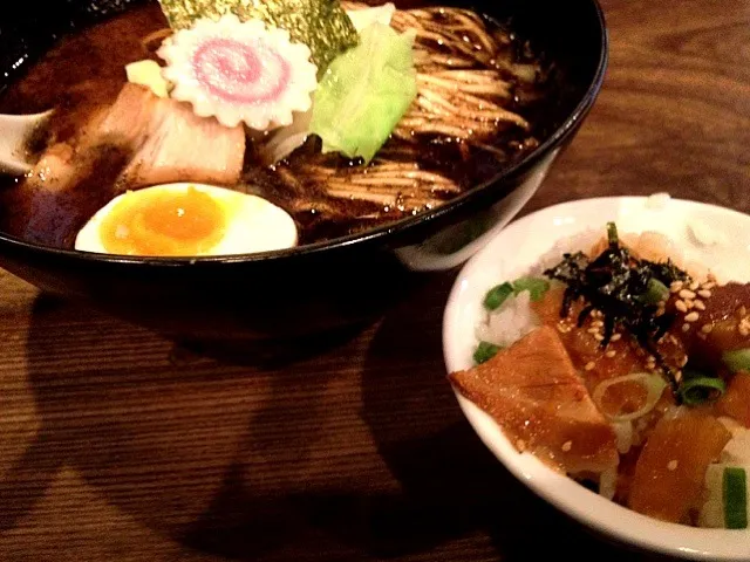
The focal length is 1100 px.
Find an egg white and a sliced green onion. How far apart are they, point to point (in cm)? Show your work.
Egg white: at (239, 227), depth ~ 26.9 cm
Sliced green onion: at (633, 377), depth ~ 25.4 cm
Difference across the image ~ 9.9 cm
Depth difference = 26.9 - 25.4 = 1.5 cm
Distance = sqrt(difference across the image**2 + depth difference**2) = sqrt(9.9**2 + 1.5**2) = 10.0 cm
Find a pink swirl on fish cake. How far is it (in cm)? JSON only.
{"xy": [240, 70], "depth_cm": 30.1}
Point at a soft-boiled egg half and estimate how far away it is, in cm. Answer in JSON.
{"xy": [188, 223], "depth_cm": 26.9}
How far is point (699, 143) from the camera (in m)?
0.33
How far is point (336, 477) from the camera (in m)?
0.25
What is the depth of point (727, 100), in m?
0.34
